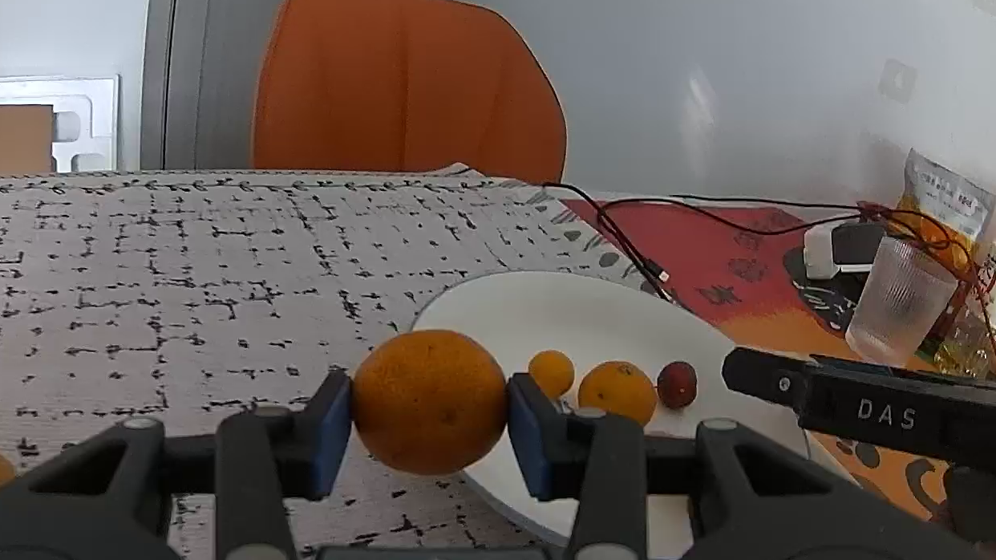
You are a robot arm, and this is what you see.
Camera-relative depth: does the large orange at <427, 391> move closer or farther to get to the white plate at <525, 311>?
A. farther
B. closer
A.
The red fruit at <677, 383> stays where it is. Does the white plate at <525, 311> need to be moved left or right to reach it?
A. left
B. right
B.
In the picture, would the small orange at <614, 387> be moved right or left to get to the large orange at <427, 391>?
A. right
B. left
B.
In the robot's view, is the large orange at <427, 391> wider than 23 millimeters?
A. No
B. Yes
B.
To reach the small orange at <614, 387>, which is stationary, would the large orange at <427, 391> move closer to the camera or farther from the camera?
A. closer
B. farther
B.
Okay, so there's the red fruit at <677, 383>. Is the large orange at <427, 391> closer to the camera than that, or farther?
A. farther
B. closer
B.
